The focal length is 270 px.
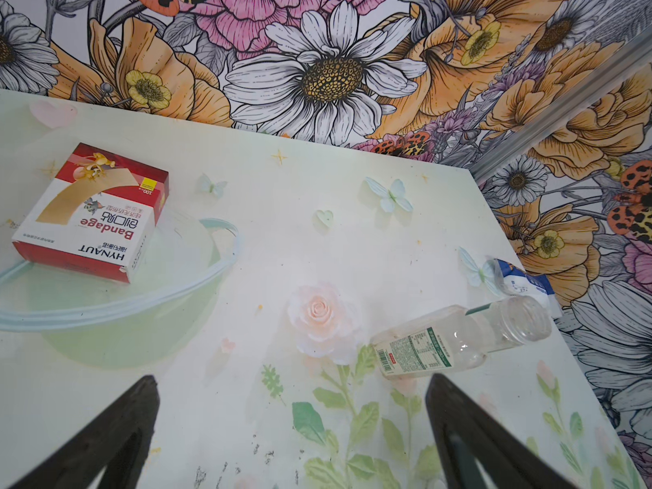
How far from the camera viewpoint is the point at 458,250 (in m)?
0.622

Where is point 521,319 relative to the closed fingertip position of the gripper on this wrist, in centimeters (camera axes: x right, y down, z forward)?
(18.3, 1.5, 17.2)

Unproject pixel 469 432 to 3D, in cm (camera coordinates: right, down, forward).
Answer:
(3.8, 4.8, 8.1)

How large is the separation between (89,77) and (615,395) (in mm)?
1095

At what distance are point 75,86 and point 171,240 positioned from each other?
0.825 ft

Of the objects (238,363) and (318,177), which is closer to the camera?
(238,363)

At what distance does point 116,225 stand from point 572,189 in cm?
89.9

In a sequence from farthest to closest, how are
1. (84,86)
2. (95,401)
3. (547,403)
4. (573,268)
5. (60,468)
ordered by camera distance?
(573,268) > (547,403) > (84,86) > (95,401) > (60,468)

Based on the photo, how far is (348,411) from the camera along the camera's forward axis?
356 millimetres

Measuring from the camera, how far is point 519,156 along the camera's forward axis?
0.785 m

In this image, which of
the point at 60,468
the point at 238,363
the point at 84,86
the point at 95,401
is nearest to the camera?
the point at 60,468

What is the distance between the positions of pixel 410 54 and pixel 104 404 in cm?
60.0

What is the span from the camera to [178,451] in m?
0.258

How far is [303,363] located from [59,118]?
0.456 meters

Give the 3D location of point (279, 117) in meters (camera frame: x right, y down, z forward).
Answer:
(-0.089, -0.220, 0.495)

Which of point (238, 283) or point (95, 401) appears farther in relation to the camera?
point (238, 283)

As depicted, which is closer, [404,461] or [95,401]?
[95,401]

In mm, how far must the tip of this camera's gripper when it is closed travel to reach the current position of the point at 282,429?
264

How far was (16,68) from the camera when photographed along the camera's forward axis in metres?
0.303

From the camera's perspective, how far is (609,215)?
647 millimetres

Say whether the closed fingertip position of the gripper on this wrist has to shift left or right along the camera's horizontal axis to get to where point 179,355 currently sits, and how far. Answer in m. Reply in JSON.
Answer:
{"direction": "left", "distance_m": 0.153}

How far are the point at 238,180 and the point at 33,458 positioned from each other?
363 mm

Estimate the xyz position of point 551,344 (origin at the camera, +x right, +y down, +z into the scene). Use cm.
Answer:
(45.5, 19.0, 62.0)

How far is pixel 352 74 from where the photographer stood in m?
0.463

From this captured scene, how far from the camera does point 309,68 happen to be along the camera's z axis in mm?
430

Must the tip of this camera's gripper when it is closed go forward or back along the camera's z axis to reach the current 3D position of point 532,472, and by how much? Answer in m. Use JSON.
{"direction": "back", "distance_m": 0.031}

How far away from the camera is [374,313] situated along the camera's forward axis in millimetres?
443
